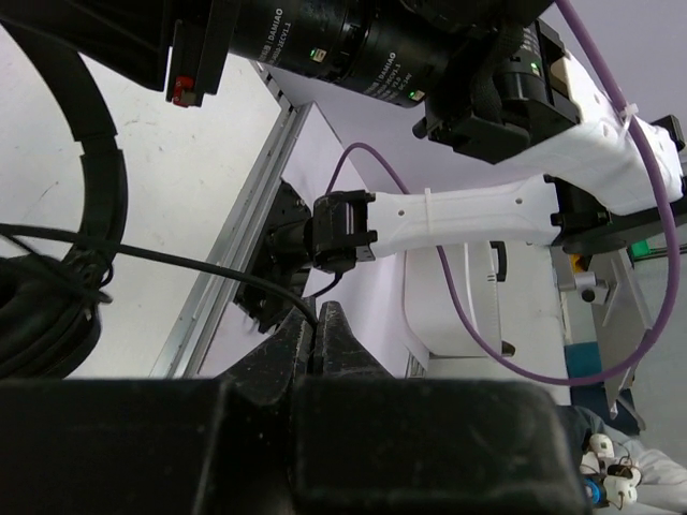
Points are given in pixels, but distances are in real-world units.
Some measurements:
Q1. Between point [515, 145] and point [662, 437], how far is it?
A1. around 2791 millimetres

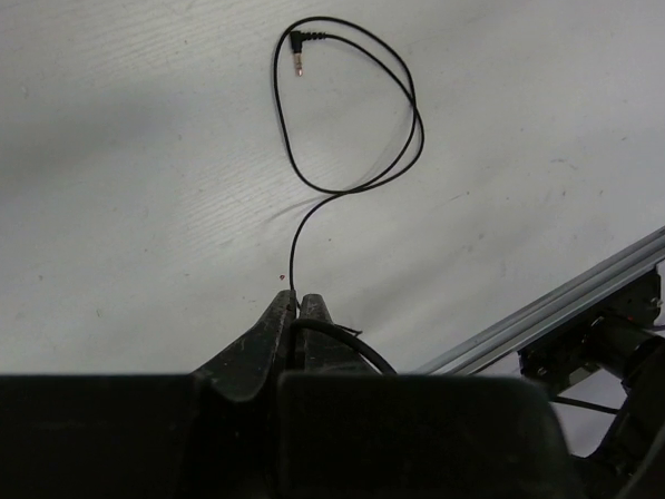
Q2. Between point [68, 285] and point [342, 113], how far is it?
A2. around 230 millimetres

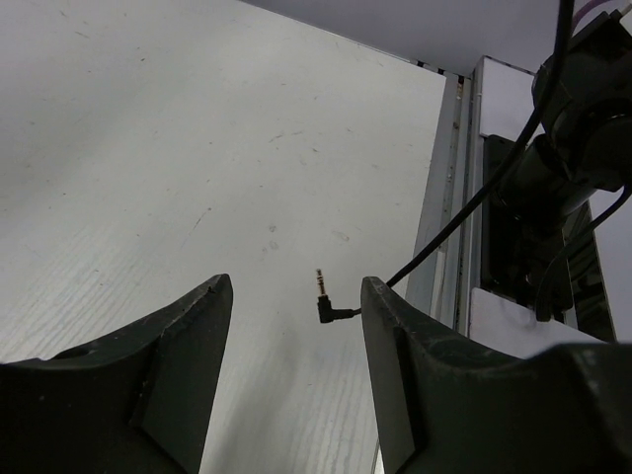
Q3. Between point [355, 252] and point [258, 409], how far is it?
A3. around 131 millimetres

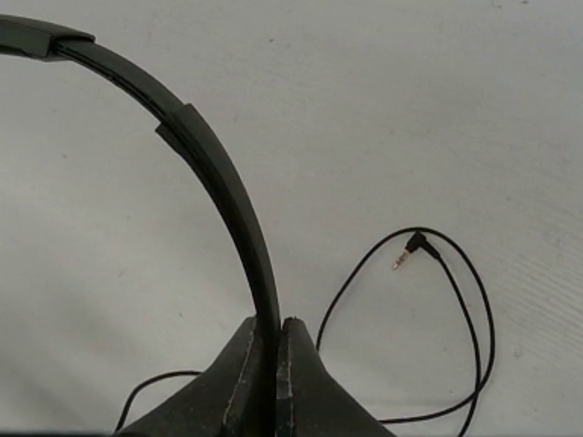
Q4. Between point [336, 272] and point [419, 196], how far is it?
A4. around 73 millimetres

